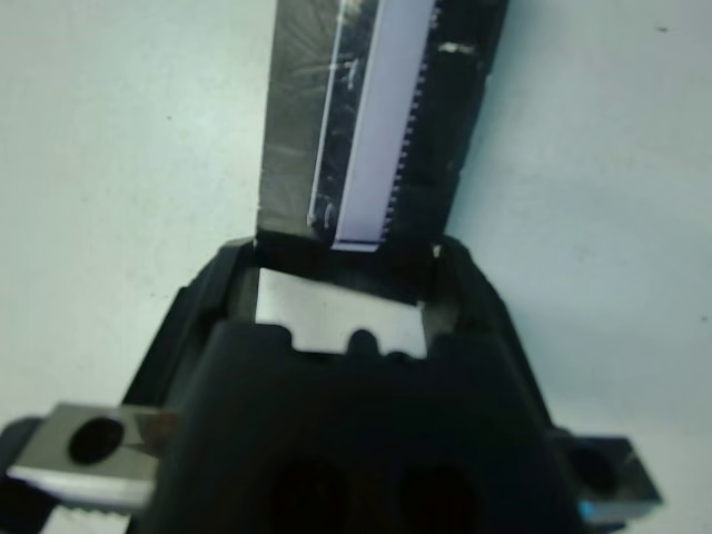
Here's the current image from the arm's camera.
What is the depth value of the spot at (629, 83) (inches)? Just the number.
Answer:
4.4
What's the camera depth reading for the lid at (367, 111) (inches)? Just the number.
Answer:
3.7
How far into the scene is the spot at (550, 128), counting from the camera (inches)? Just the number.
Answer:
4.6
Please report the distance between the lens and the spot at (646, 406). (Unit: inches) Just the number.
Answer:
5.0
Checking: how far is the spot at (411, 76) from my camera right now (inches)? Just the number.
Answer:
3.6
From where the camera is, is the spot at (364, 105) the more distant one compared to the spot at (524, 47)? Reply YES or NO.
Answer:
NO
